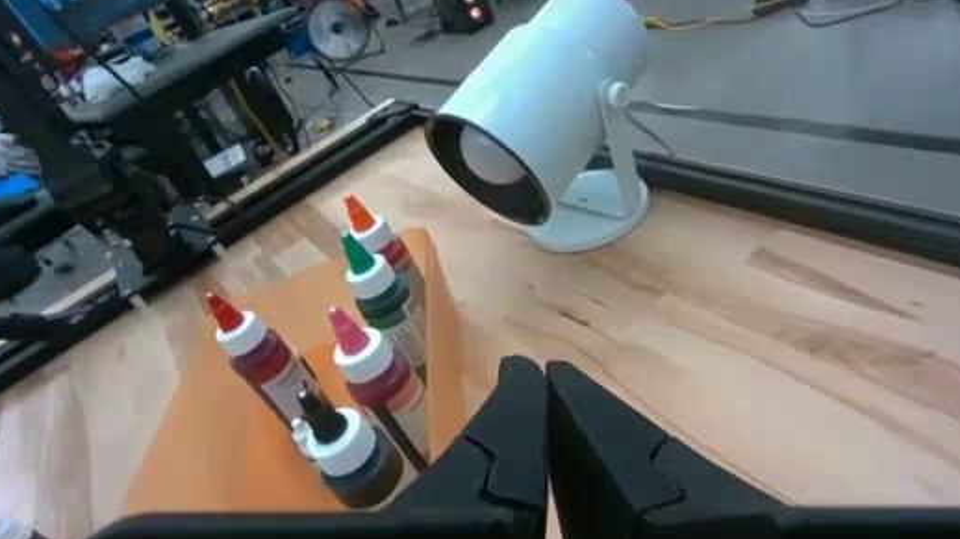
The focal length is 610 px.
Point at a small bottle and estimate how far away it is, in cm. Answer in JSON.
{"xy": [267, 363], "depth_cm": 37.8}
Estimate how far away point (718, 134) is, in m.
2.295
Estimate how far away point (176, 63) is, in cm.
130.9
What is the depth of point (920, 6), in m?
2.490
